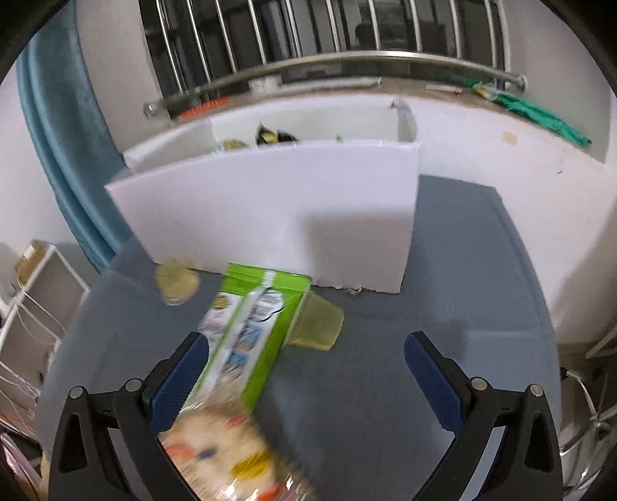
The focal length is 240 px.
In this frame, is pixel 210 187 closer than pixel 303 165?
No

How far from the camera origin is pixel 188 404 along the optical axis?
120 millimetres

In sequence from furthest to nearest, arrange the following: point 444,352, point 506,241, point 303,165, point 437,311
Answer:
point 506,241
point 437,311
point 444,352
point 303,165

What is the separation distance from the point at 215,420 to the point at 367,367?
0.332 ft

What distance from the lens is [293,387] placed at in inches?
5.59

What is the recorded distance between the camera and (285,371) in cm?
15.1

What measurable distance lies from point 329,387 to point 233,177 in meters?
0.145

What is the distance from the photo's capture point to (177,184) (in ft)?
0.489

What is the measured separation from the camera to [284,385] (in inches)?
5.65

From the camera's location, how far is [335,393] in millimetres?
135

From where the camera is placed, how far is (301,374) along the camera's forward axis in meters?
0.148

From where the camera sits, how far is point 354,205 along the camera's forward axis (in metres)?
0.127

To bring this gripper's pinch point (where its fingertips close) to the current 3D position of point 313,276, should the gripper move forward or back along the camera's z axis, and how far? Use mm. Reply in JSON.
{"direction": "forward", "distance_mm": 58}

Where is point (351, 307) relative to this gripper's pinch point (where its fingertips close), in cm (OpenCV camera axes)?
(3.5, -0.4, 4.8)

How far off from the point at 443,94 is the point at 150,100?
0.874m

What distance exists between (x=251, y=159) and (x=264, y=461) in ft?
0.544

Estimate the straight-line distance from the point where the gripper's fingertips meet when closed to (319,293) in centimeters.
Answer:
6.4

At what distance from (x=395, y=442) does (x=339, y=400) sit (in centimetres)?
4.7

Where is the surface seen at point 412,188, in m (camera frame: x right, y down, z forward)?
(0.055, -0.039, 0.108)

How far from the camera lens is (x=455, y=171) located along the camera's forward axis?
0.971 ft

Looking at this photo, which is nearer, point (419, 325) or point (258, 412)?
point (258, 412)

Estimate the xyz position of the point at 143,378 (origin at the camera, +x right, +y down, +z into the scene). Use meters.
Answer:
(-0.141, 0.099, 0.154)

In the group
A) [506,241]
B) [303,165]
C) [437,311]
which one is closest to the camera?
[303,165]

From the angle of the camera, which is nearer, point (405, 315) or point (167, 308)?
point (405, 315)

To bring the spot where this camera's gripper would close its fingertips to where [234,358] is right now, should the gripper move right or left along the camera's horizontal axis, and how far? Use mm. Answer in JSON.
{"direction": "left", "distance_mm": 48}

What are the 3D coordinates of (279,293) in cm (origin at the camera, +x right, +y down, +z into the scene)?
(-1.9, 2.1, 17.9)

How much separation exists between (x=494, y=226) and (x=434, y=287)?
0.139m
